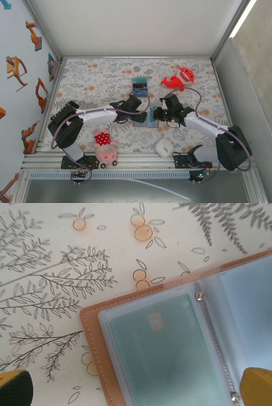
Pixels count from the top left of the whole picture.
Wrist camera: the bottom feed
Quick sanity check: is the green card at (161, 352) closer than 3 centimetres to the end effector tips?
No.

